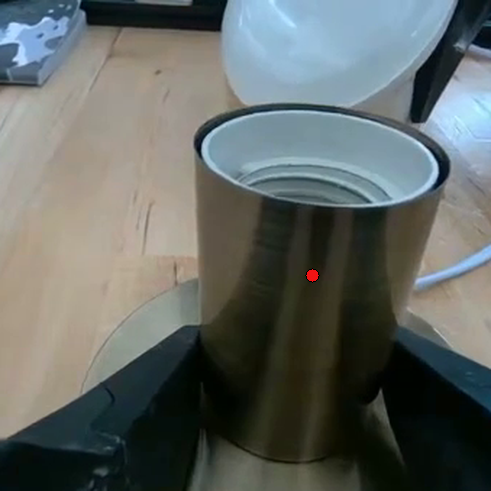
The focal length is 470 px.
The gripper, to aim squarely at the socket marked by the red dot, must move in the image up.
